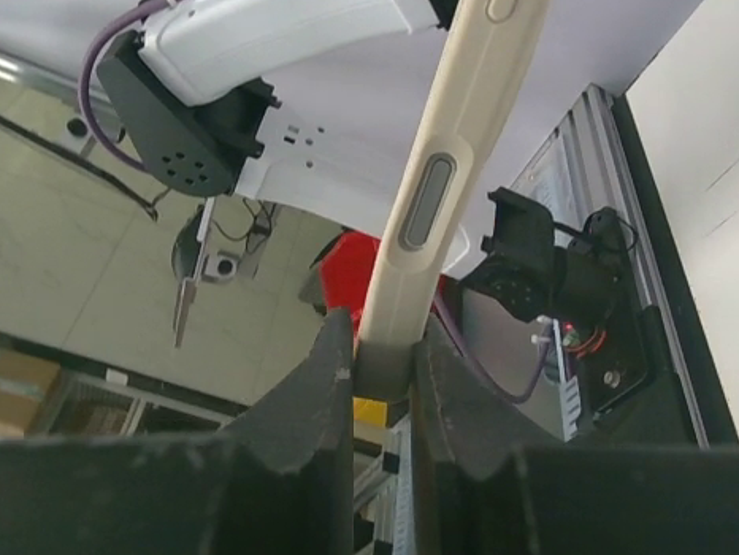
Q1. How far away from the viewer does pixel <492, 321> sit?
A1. 77 centimetres.

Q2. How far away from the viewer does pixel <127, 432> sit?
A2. 267 centimetres.

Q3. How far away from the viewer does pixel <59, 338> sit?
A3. 260 centimetres.

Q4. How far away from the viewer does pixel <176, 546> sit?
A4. 3 centimetres.

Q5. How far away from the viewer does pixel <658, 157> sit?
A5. 55 centimetres.

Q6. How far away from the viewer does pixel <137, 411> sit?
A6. 268 centimetres.

